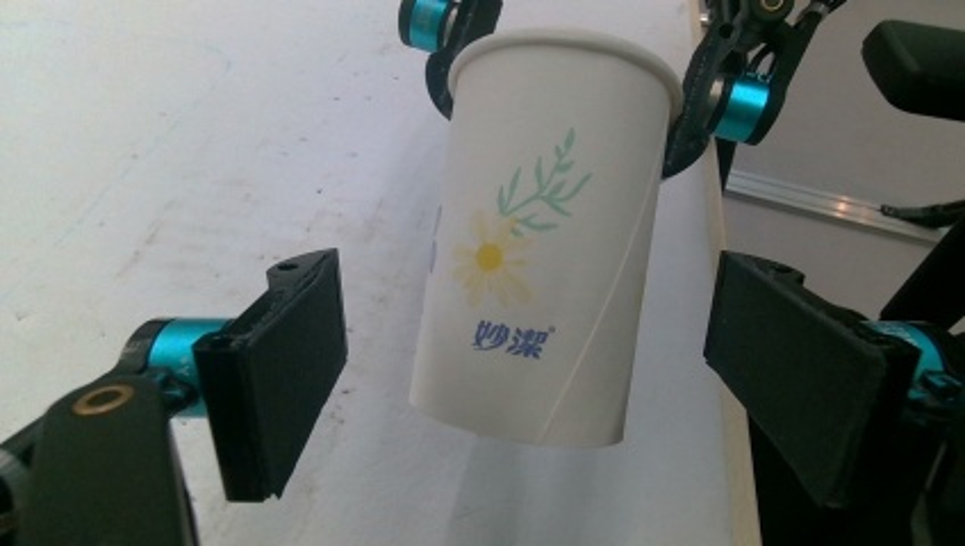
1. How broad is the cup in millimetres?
47 mm
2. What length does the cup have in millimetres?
82 mm
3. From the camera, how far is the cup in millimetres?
100 mm
